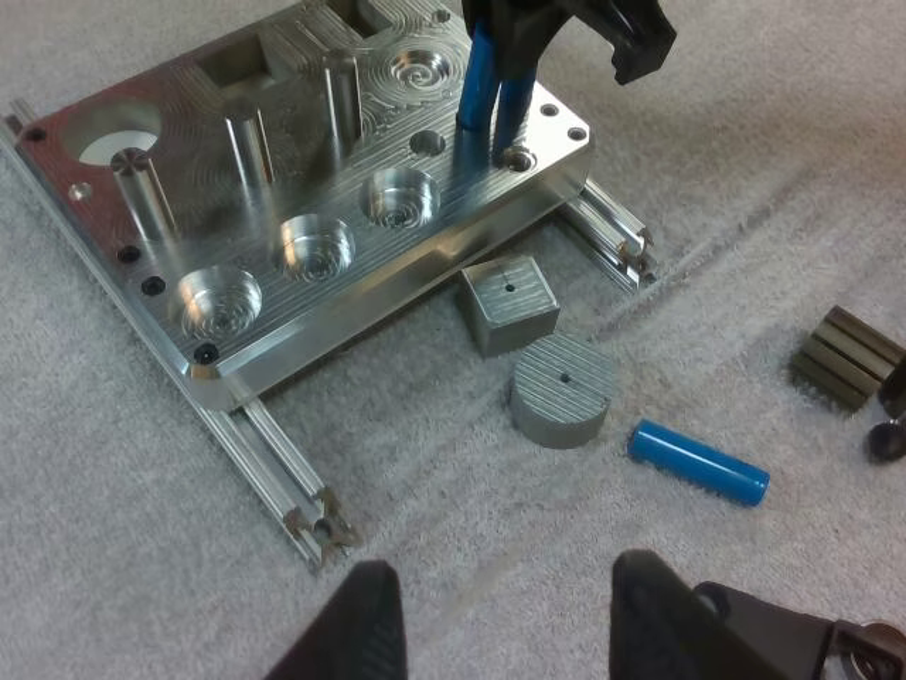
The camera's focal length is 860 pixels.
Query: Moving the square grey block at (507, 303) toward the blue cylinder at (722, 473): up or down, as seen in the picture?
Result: Down
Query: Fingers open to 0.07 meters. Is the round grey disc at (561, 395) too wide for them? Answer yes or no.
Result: No
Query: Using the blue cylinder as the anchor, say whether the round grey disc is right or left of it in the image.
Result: Left
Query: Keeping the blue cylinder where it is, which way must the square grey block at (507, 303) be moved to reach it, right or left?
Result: Right
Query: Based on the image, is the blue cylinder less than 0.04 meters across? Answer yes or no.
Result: Yes
